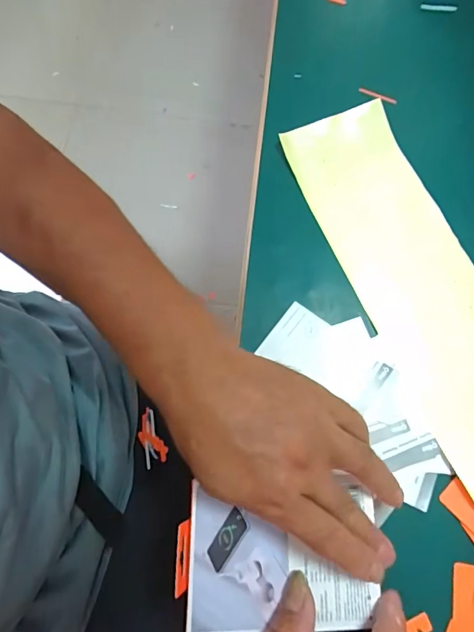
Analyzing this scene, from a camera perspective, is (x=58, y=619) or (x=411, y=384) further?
(x=58, y=619)

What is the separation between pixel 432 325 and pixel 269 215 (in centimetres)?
17.8

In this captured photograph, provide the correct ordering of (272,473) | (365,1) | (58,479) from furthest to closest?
(365,1) → (58,479) → (272,473)

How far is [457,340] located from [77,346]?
37.1cm

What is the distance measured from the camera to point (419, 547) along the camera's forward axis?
0.30m

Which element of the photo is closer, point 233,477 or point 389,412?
point 233,477

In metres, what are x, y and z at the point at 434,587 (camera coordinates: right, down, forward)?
(0.144, 0.195, 0.290)

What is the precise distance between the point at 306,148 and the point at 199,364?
0.837 ft

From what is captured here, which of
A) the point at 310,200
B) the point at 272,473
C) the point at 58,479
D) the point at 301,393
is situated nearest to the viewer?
the point at 272,473

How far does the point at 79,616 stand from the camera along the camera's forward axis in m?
0.40

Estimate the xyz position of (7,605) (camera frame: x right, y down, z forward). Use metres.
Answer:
(-0.160, 0.205, 0.321)

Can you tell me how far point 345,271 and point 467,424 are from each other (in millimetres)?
160

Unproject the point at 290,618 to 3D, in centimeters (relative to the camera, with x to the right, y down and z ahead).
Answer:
(3.4, 17.9, 25.0)

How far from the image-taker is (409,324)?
338 millimetres

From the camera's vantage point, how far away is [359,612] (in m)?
0.26

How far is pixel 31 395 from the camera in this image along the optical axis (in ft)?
1.16

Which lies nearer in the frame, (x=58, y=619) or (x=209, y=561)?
(x=209, y=561)

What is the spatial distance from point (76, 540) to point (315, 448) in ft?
0.89

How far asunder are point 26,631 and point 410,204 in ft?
1.64

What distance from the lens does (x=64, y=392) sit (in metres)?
0.39

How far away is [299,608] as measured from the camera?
0.25 meters

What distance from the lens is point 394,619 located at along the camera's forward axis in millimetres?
244

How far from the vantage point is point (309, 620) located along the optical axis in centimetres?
25.1
